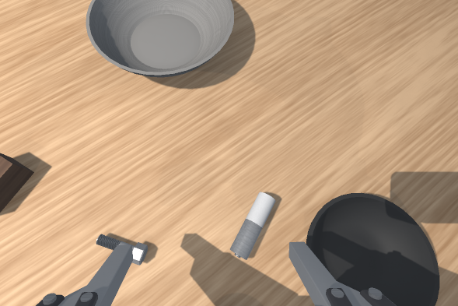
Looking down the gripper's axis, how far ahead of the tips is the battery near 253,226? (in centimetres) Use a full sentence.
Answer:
Looking down the gripper's axis, the fingertips are behind the battery near 253,226 by 4.0 cm.
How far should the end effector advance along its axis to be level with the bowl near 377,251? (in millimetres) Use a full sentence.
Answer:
In the pointing direction, the distance still to close between the jaws and the bowl near 377,251 is 41 mm.
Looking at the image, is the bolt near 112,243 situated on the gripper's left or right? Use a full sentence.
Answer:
Relative to my fingers, the bolt near 112,243 is on my left.
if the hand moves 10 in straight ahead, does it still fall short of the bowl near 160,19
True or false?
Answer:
False
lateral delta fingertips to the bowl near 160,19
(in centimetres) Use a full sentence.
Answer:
The lateral shift required before the jaws line up with the bowl near 160,19 is 5.3 cm to the left.
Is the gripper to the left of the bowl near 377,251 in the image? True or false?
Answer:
True
